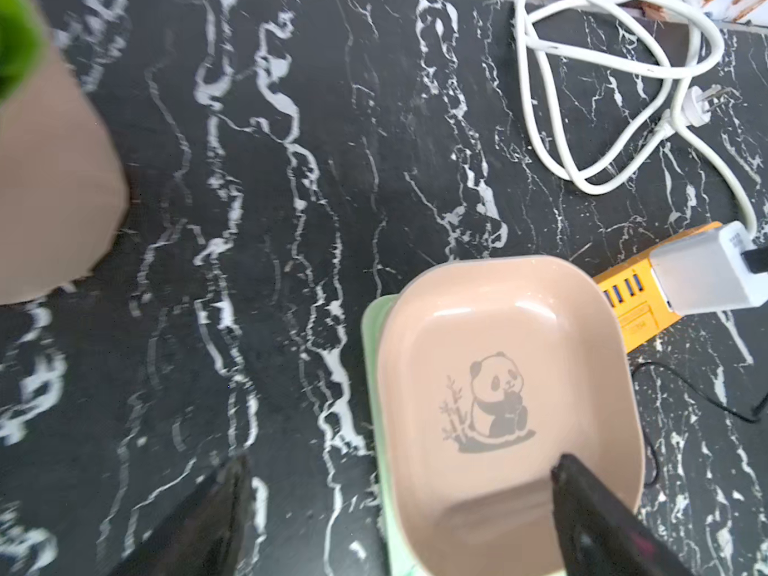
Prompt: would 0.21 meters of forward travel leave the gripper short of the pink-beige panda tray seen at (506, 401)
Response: No.

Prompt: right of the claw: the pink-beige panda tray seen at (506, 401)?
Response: Yes.

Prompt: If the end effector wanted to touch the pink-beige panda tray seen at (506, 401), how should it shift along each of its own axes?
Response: Right by 0.061 meters, down by 0.081 meters and forward by 0.102 meters.

